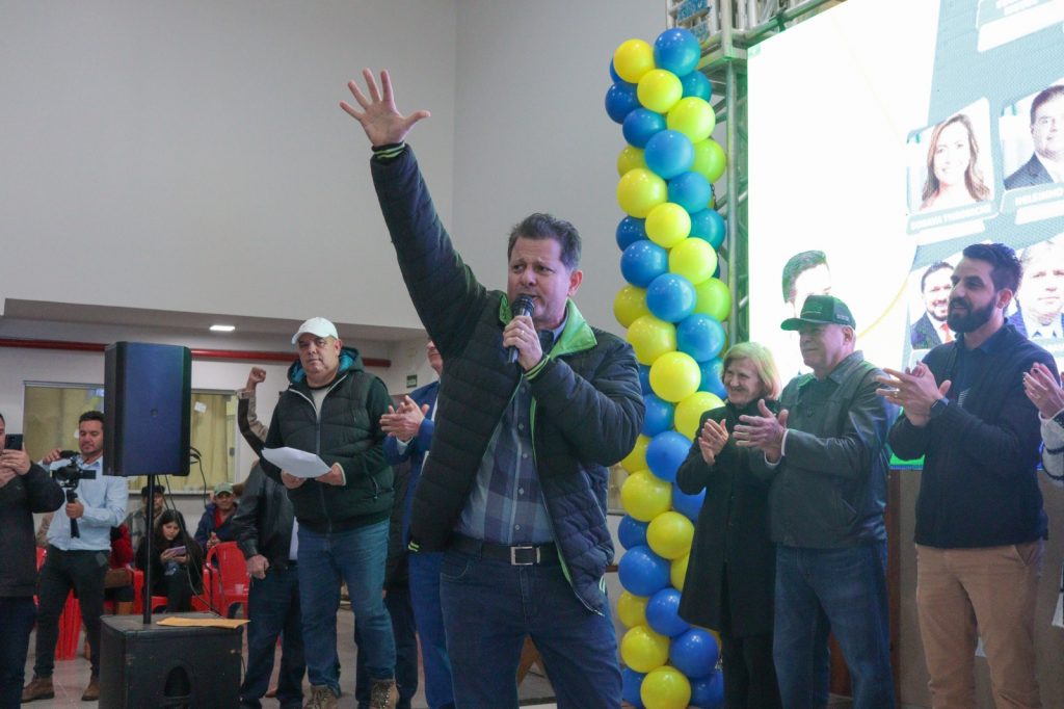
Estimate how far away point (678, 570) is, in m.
4.508
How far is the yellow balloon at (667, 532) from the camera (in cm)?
447.3
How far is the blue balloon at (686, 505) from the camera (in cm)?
452.3
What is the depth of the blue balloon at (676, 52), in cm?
481.6
